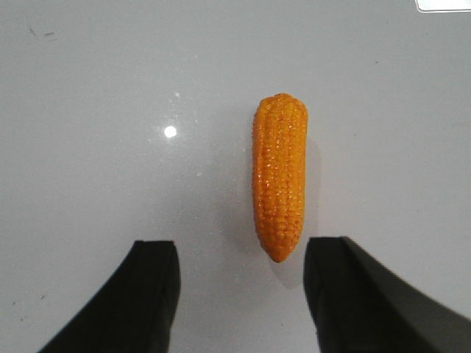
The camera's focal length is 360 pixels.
- How wide is the corn at (x=280, y=121) from the gripper's point of view, in centimetres? No need to be exact.
- about 4 cm
- Figure out the length of the corn at (x=280, y=121). (Unit: centimetres) No need to be exact.
- about 13 cm
